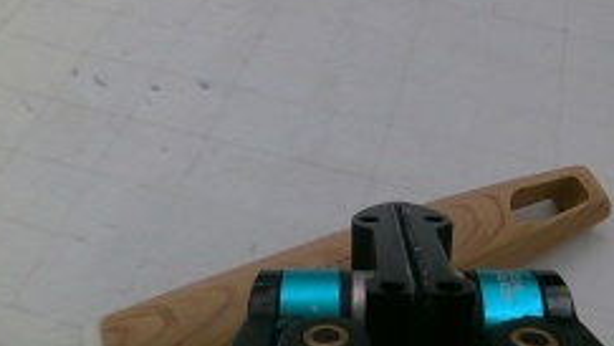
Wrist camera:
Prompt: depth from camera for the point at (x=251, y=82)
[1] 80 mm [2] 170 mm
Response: [2]

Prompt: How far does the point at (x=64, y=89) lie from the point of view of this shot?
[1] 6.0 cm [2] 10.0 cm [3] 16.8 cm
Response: [3]

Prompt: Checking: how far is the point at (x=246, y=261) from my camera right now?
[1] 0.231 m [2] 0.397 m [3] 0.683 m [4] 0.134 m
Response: [4]

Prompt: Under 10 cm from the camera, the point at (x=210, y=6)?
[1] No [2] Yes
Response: [1]

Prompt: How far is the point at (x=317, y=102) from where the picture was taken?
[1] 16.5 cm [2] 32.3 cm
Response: [1]

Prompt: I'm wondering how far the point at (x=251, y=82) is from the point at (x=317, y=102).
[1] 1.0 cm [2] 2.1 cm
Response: [2]

